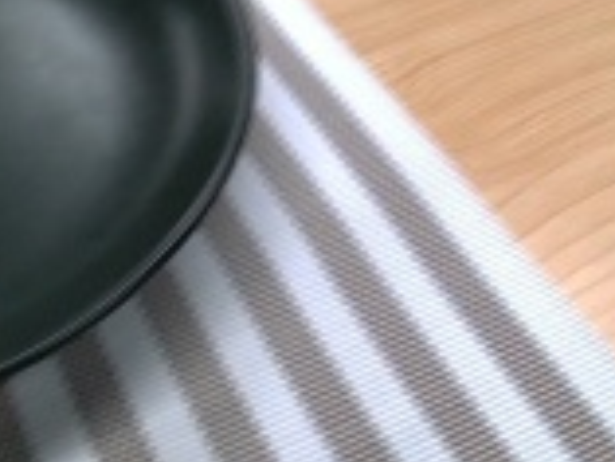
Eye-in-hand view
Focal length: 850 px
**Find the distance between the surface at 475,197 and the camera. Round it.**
The photo places the surface at 475,197 at a depth of 23 cm.

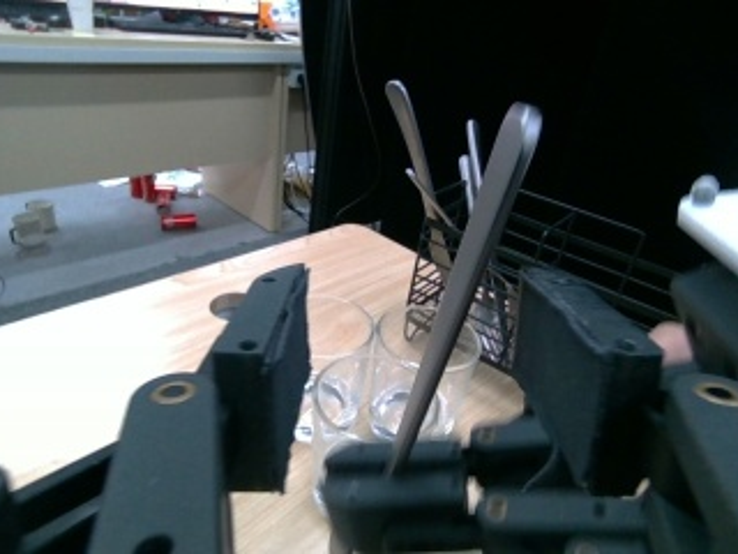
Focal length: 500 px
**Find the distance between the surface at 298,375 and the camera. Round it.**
The photo places the surface at 298,375 at a depth of 9 cm.

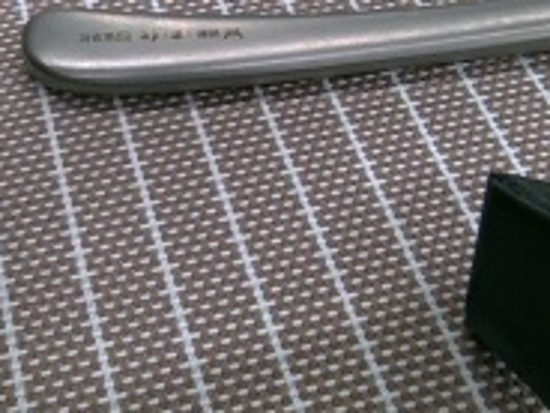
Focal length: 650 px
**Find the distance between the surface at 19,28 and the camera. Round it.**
The photo places the surface at 19,28 at a depth of 12 cm.

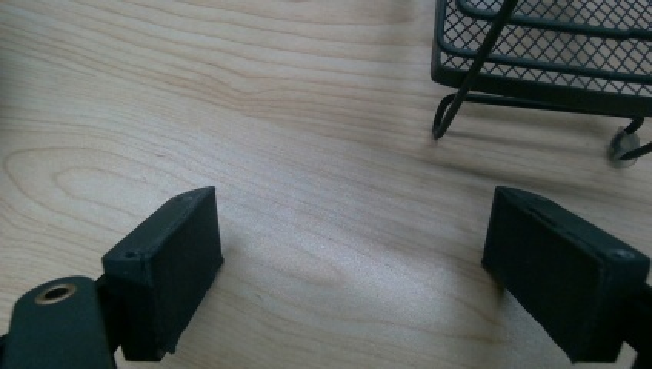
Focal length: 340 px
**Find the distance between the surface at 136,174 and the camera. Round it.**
The photo places the surface at 136,174 at a depth of 11 cm.

